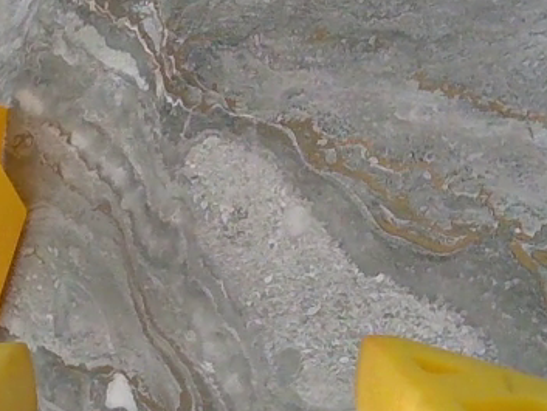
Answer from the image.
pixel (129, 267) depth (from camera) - 11.6 inches
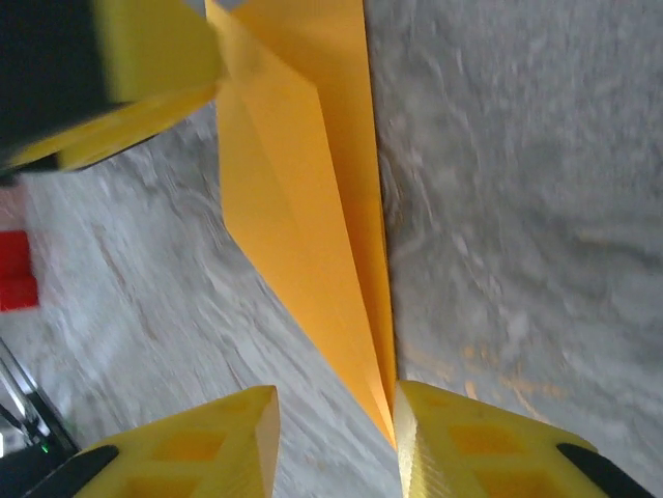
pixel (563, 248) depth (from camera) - 4.6 inches
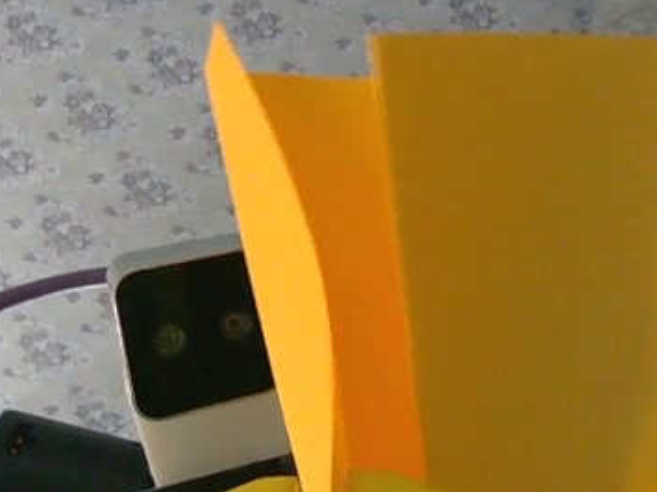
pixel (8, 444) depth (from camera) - 10.0 inches
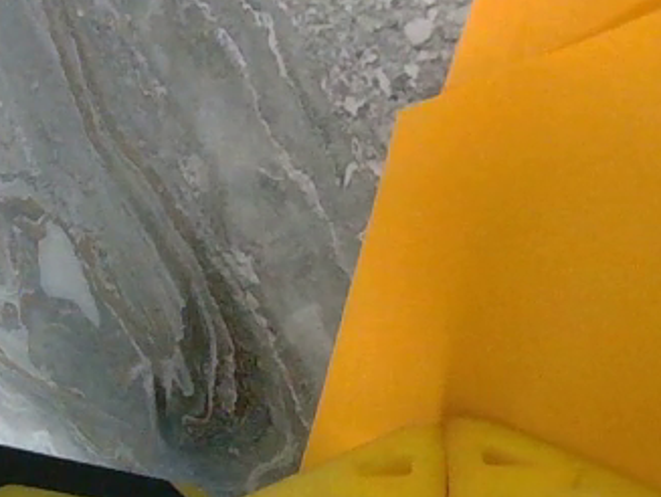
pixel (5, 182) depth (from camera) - 6.6 inches
